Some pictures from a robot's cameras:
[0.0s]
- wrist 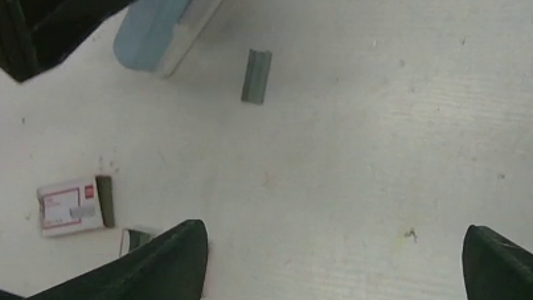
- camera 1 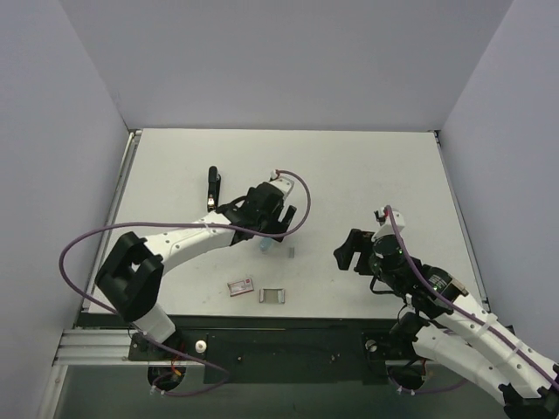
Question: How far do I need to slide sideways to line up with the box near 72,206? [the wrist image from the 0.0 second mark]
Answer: Maybe 20.1 cm left.

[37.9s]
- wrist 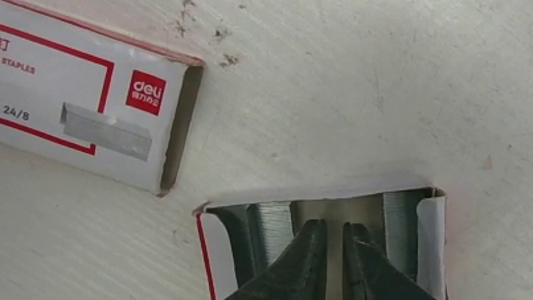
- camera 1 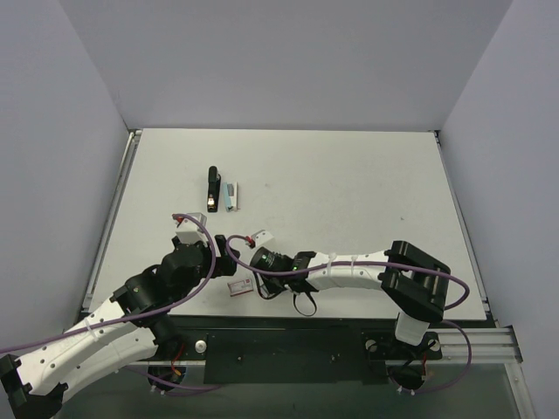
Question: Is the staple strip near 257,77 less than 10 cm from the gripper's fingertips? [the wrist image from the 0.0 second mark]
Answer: Nope

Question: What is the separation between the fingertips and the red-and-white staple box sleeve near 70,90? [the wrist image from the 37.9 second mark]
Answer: The fingertips are 8.1 cm from the red-and-white staple box sleeve near 70,90.

